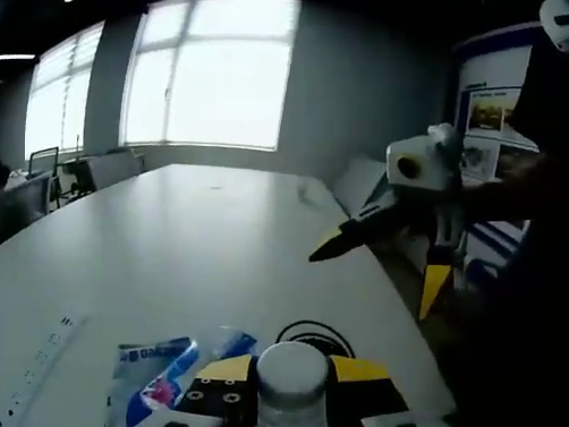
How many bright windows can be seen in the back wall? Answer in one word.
Two
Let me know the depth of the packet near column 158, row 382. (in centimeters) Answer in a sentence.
The depth of the packet near column 158, row 382 is 19.2 cm.
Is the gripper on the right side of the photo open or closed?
It is open.
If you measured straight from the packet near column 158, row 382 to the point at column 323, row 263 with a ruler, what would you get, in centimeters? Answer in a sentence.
The point at column 323, row 263 lies at a distance from the packet near column 158, row 382 of about 40.1 cm.
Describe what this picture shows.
A dim room with a large white table holding blue packets and a white strip with markings, with yellow-tipped grippers at the bottom and right and bright windows behind.
